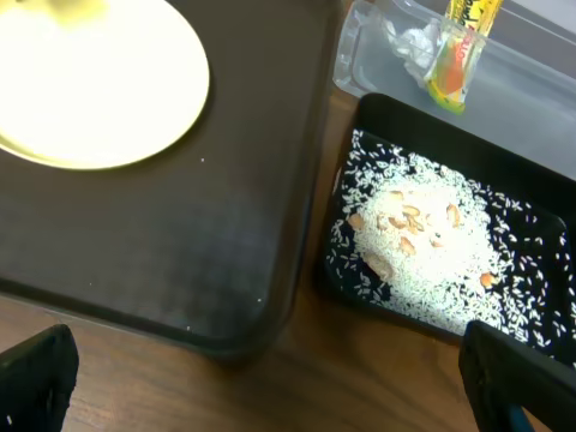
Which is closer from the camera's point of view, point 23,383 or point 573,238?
point 23,383

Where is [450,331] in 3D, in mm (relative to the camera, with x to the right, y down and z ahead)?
(118, 85, 292)

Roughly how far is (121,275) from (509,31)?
1.470 ft

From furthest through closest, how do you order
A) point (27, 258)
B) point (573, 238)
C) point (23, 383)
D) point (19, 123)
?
point (573, 238), point (19, 123), point (27, 258), point (23, 383)

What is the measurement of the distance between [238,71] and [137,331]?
240mm

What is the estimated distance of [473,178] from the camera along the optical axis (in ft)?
1.288

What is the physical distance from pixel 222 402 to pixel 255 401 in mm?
21

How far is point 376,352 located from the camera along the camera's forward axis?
291mm

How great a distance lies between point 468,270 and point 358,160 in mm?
134

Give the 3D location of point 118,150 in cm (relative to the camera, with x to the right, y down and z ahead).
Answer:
(-12.8, -4.9, 28.4)

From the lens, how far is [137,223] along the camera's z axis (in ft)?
0.879

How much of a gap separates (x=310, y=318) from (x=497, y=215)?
8.72 inches

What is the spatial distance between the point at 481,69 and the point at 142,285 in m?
0.375

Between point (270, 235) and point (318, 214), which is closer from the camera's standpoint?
point (270, 235)

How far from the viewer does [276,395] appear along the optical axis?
256 mm

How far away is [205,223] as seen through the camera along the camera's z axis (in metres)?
0.285

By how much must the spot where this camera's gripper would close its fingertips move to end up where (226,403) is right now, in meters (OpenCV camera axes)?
(-0.032, 0.084, 0.149)

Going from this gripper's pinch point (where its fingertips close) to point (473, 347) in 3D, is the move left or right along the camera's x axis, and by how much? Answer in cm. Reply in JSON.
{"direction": "right", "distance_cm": 4.8}

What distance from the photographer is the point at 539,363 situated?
7.3 cm

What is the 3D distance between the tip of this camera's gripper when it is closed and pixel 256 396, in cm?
17.7

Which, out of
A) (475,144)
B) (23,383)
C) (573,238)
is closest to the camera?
(23,383)

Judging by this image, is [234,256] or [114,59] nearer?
[234,256]

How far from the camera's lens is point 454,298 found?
32.9 centimetres

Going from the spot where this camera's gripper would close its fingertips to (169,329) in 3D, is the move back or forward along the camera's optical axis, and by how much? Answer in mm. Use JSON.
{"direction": "forward", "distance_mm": 154}

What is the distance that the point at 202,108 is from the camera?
32.3 centimetres

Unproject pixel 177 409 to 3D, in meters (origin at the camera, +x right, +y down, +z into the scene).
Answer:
(-0.068, 0.118, 0.232)

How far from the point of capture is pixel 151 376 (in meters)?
0.234
